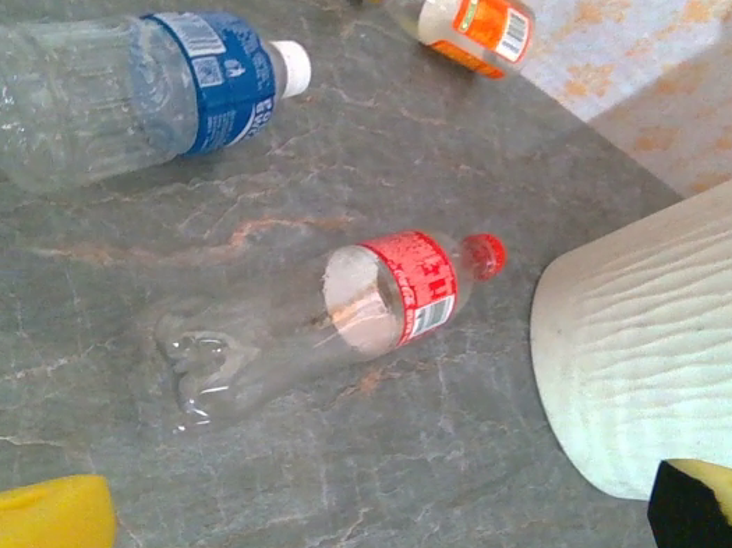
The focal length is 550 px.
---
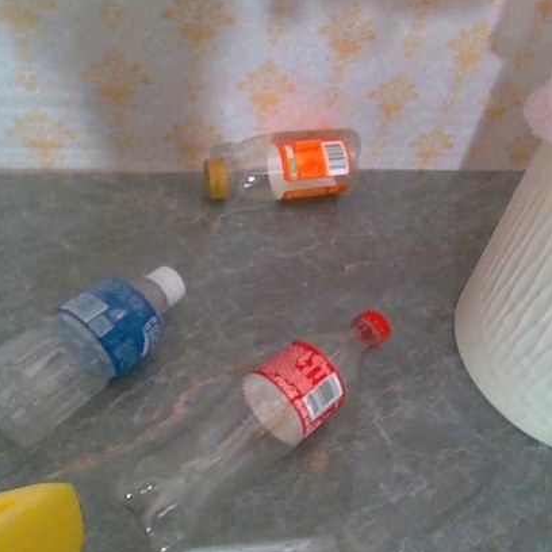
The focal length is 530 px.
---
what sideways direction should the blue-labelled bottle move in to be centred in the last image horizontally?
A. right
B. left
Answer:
A. right
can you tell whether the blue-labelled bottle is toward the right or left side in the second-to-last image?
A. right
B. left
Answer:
B. left
